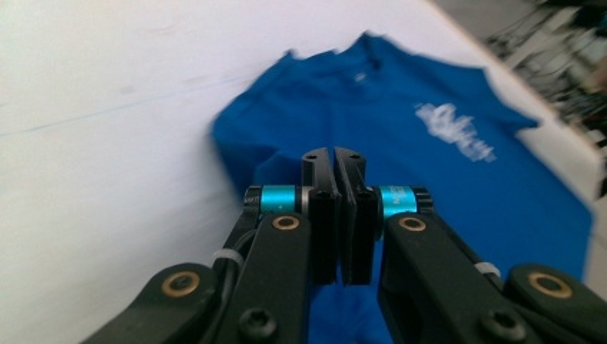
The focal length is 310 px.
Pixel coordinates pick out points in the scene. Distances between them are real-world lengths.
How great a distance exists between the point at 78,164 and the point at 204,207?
0.213 feet

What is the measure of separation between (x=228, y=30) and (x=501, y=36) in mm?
3355

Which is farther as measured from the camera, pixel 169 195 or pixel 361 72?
pixel 361 72

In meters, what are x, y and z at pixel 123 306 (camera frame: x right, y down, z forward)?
(-0.076, 0.057, 0.131)

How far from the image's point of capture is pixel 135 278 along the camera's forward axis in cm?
13.8

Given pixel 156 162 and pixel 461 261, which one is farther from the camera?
pixel 156 162

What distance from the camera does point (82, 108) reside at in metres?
0.172

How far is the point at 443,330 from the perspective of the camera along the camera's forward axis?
0.165ft

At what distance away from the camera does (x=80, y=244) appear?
0.448 feet

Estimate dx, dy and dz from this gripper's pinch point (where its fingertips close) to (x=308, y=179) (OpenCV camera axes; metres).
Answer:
(-0.008, 0.001, 0.002)

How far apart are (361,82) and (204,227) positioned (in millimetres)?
202

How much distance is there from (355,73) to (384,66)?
0.161 feet

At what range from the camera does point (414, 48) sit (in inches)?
15.95

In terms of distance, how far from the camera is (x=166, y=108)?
195mm

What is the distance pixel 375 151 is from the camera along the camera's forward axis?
0.825 feet

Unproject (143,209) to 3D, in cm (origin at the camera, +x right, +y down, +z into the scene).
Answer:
(-8.0, 1.9, 15.5)

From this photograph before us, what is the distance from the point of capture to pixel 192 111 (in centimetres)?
20.2

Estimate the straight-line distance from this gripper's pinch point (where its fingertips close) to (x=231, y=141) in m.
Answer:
0.099

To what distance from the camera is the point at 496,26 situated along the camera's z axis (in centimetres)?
303.8

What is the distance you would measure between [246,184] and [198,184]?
0.027 meters

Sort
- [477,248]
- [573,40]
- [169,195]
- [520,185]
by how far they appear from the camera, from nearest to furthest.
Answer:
[169,195], [477,248], [520,185], [573,40]

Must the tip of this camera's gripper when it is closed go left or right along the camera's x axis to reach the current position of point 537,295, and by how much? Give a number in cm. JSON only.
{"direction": "right", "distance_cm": 3.1}

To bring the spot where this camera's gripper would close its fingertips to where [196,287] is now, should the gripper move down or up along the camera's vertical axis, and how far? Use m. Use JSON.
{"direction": "down", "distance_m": 0.019}

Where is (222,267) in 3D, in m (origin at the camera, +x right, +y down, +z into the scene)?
(-0.018, 0.021, 0.068)

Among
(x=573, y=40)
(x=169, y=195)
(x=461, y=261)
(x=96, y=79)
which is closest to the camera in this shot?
(x=461, y=261)

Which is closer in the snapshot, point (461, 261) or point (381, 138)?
point (461, 261)

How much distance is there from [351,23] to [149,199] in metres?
0.314
